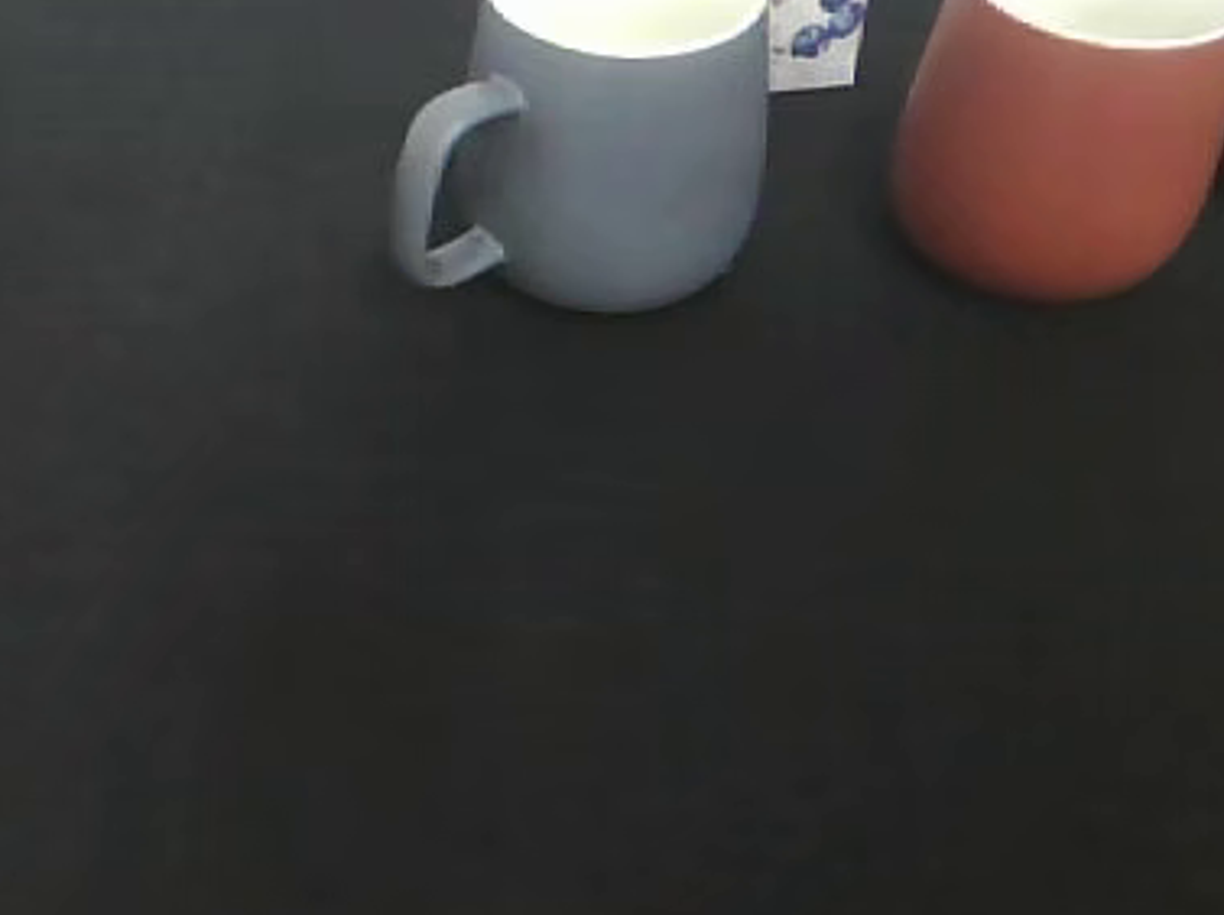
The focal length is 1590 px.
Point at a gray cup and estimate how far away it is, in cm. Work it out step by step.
Position in the image: (615, 105)
Edges: (420, 113), (764, 129)
Size in pixels = √((764 − 420)² + (129 − 113)²) = 344 px
Real size ≈ 9.6 cm
Depth = focal length × real size ÷ size in pixels = 1590 × 9.6 ÷ 344 = 44.4 cm
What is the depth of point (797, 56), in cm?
53.5
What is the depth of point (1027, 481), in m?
0.41
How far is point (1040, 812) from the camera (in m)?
0.34
